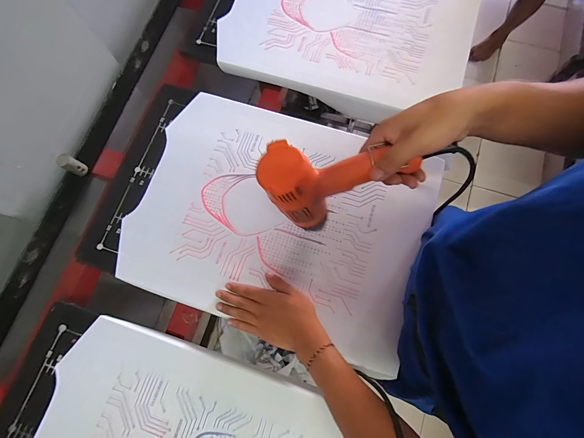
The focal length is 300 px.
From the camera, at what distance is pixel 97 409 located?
0.488 metres

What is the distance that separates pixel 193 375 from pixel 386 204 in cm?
44.4

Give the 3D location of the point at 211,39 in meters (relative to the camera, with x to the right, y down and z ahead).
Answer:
(-0.179, -0.397, 0.666)

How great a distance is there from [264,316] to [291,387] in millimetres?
126

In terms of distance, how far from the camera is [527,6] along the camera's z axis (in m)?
1.373

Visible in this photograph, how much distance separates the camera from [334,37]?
651 millimetres

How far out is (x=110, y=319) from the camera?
52.3cm

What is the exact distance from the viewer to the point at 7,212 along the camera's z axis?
0.518 meters

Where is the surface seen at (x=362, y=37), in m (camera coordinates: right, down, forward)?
(0.154, -0.397, 0.655)

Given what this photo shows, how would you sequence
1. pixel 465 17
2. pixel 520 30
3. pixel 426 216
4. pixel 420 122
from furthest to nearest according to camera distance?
1. pixel 520 30
2. pixel 465 17
3. pixel 426 216
4. pixel 420 122

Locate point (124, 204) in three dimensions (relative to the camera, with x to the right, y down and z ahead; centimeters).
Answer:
(-32.2, -2.8, 57.7)

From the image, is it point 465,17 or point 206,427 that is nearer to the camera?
point 206,427

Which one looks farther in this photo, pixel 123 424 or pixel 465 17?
pixel 465 17

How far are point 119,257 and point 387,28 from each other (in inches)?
28.46

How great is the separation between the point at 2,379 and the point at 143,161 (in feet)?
1.555

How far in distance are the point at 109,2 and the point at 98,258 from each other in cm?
113.0

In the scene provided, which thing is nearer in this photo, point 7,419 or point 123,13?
point 7,419

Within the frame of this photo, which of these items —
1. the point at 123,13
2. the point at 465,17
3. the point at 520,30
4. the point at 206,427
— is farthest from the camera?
the point at 520,30

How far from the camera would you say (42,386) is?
19.81 inches

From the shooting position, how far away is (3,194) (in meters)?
0.499

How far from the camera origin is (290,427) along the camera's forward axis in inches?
18.63

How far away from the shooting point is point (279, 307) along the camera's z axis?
0.481 m
